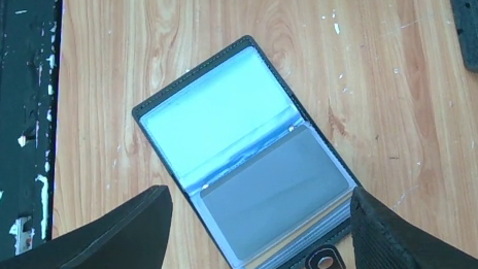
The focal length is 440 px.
From the end effector fingertips to the card holder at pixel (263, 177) it is 143 mm.
